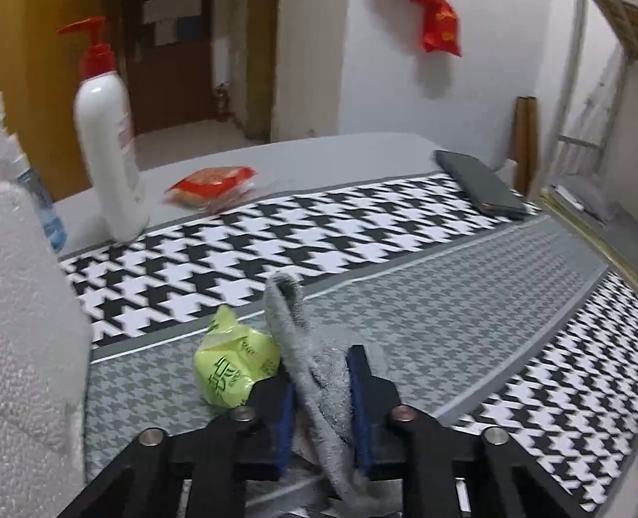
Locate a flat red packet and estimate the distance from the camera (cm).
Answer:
(213, 183), 26.9 cm

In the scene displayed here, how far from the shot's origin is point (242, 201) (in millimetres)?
285

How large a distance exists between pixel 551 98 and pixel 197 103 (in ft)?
11.564

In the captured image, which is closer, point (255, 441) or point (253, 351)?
point (255, 441)

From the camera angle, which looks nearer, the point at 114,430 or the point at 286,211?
the point at 114,430

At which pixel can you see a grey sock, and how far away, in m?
(315,377), 0.096 m

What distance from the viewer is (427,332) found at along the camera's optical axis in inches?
7.04

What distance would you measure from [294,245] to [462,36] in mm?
1625

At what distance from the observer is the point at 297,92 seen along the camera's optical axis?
1.516 meters

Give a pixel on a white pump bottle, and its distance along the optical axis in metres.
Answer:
(108, 148), 0.182 metres

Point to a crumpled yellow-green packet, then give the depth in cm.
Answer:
(235,367), 11.2 cm

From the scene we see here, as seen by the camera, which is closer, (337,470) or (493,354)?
(337,470)

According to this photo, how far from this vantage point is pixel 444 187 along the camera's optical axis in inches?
13.55

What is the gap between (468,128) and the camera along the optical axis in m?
1.541

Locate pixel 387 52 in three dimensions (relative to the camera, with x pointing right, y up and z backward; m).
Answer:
(0.291, 0.895, -1.083)

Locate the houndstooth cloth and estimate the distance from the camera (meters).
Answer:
[420, 238], 0.256 meters

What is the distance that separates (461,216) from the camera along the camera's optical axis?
29.3cm

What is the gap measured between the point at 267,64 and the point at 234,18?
2.836 feet

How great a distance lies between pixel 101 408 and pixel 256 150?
353mm

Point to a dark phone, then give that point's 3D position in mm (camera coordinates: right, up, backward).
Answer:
(482, 183), at (203, 97, -337)

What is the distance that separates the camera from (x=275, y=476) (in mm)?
62

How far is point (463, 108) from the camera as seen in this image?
143.6 cm

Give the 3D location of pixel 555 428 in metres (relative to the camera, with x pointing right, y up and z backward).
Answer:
(0.142, -0.099, -0.121)
